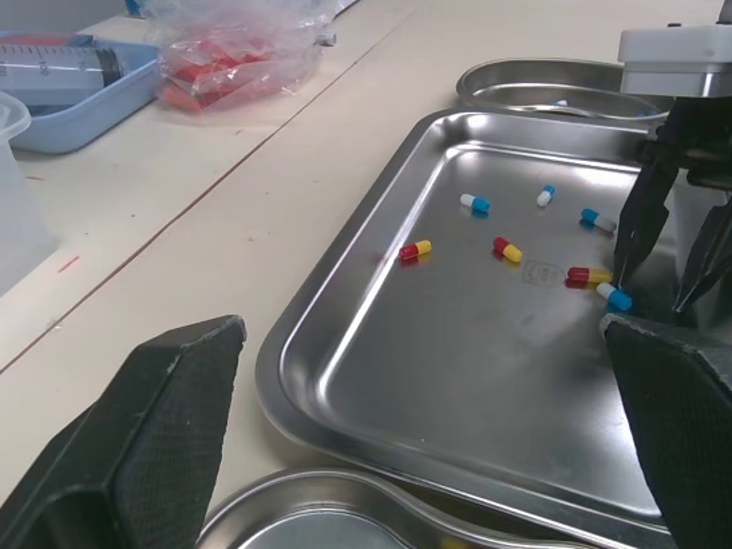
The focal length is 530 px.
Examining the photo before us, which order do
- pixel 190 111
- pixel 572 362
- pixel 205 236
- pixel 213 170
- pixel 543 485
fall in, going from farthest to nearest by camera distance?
pixel 190 111 → pixel 213 170 → pixel 205 236 → pixel 572 362 → pixel 543 485

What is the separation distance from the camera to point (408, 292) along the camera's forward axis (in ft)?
0.936

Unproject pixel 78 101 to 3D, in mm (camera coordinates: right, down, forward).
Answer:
(-246, -148, 456)

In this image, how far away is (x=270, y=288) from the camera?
291mm

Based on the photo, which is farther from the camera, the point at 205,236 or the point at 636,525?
the point at 205,236

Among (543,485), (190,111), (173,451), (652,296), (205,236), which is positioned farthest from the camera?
(190,111)

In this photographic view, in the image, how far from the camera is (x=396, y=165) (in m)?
0.343

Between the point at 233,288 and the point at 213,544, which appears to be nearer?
the point at 213,544

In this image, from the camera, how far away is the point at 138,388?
67mm

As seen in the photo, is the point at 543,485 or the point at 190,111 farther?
the point at 190,111

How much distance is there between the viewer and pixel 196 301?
28.7 cm

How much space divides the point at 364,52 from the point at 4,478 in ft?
1.610

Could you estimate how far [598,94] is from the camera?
17.83 inches

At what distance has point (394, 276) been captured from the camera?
29.6cm

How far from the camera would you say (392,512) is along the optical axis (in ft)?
0.601

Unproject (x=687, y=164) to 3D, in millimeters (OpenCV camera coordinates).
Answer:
(155, -53, 250)

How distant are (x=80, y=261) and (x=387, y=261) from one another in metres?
0.186

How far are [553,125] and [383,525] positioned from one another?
0.305m

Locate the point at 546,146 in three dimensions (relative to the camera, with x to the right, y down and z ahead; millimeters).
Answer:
(132, -93, 382)

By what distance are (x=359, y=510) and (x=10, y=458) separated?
0.496 feet

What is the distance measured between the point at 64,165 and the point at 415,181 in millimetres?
276

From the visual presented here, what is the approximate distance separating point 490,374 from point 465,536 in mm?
84

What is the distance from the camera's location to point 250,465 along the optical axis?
209mm
